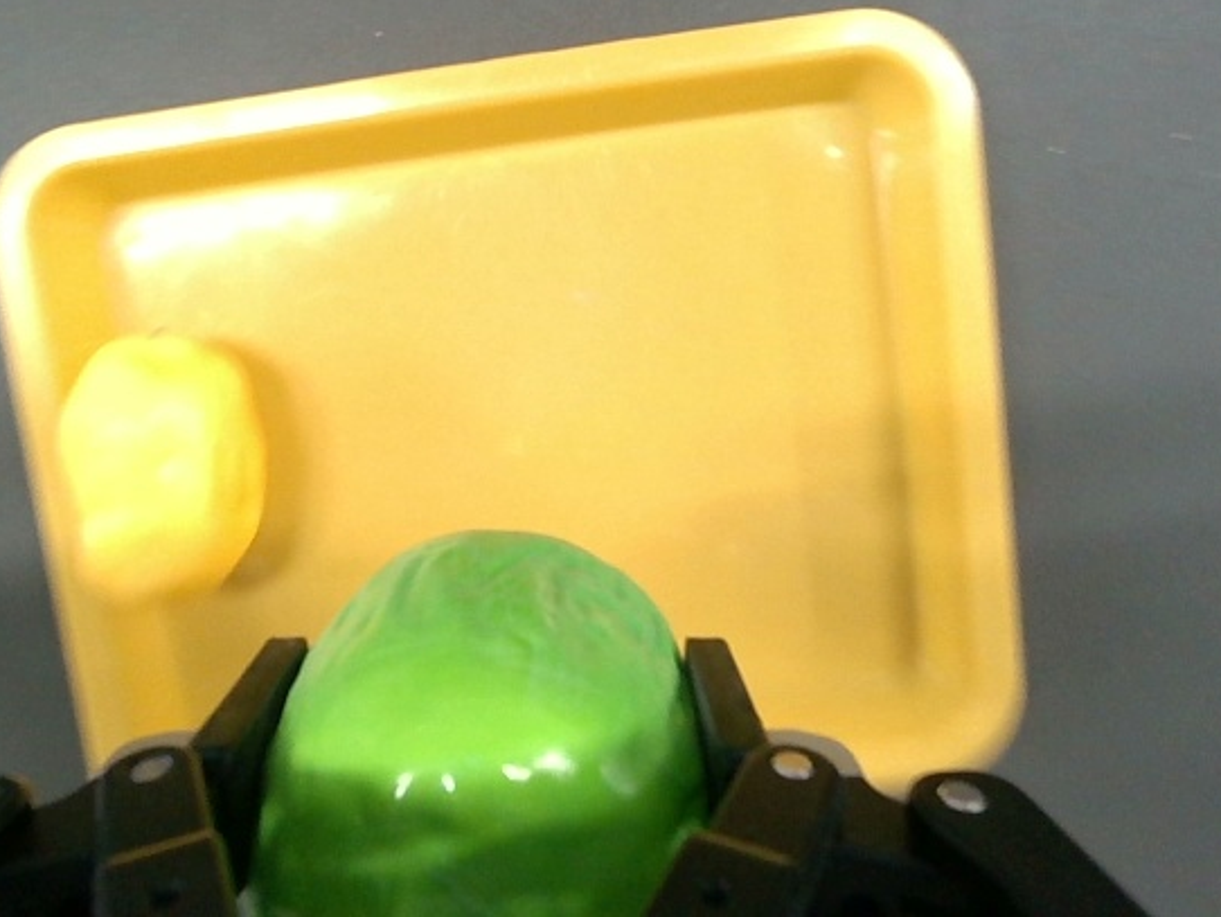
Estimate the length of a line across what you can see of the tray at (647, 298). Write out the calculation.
Real size ≈ 32.7 cm
Opposite edges: (37, 503), (998, 383)
Size in the image = √((998 − 37)² + (503 − 383)²) = 968 px
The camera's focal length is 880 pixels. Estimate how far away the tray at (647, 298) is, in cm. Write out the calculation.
Distance = focal length × real size ÷ size in the image = 880 × 32.7 ÷ 968 = 29.7 cm
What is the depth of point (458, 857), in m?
0.117
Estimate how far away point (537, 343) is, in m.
0.317
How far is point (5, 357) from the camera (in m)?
0.325
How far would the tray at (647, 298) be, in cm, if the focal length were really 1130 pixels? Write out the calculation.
Distance = focal length × real size ÷ size in the image = 1130 × 32.7 ÷ 968 = 38.2 cm
